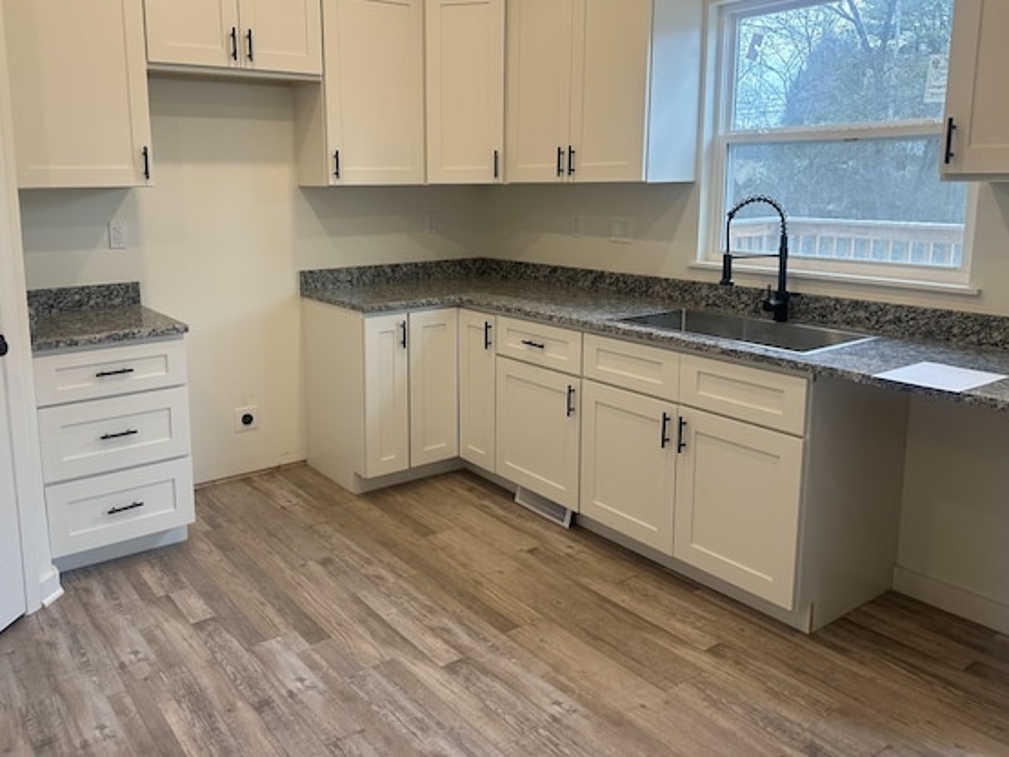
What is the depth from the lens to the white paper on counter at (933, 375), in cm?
213.5
